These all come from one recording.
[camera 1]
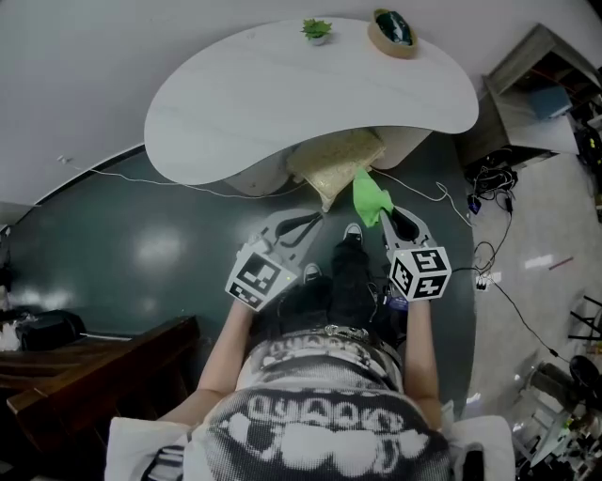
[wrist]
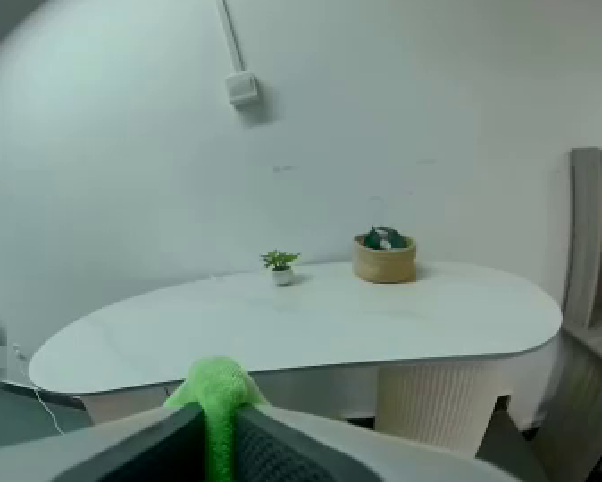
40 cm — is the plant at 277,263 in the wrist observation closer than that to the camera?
No
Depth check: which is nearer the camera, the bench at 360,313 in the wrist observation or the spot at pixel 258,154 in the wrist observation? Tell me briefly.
It's the bench at 360,313 in the wrist observation.
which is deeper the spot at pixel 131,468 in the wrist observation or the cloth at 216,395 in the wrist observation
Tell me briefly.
The cloth at 216,395 in the wrist observation, by depth.
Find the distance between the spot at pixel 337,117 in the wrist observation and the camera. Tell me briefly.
The depth is 81.9 cm.
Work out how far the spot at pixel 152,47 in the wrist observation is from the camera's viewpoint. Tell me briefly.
Close to 75.9 cm.
